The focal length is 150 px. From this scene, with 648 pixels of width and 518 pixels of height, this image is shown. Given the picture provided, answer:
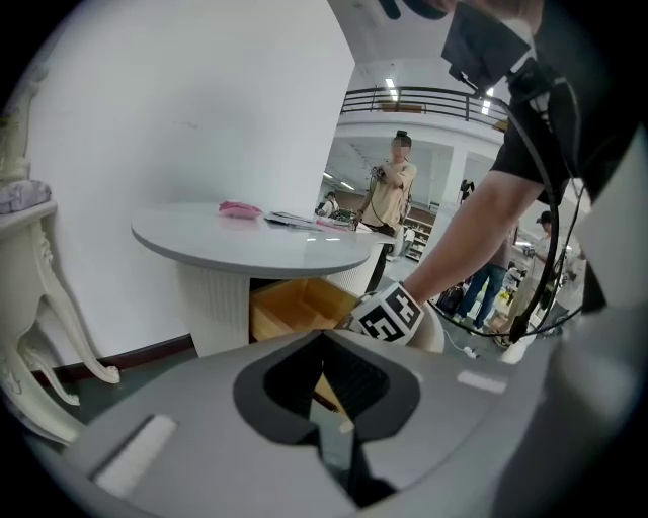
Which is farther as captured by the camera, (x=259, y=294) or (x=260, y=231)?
(x=259, y=294)

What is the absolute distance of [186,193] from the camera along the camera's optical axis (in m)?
0.411

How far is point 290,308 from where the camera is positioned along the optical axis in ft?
1.397

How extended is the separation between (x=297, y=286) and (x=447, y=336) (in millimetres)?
1903

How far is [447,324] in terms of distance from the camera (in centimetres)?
157.8

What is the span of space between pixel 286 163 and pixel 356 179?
4.912 meters

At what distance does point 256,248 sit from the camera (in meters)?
0.166

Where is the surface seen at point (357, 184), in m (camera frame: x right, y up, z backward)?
(1.204, 2.637, -4.957)

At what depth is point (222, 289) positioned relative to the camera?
22.0 centimetres

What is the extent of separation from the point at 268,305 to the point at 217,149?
591 mm

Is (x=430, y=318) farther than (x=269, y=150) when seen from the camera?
No

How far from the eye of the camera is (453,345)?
1198 millimetres

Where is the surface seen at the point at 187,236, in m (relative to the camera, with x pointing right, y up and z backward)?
(-0.157, 0.028, -0.143)

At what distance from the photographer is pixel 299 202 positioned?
0.893 metres

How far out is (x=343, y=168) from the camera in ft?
15.277

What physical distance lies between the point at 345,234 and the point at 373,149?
4061 mm

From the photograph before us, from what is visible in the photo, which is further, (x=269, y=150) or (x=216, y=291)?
(x=269, y=150)

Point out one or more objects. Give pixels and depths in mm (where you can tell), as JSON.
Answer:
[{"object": "drawer", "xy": [290, 304], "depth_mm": 429}, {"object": "person", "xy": [393, 192]}]
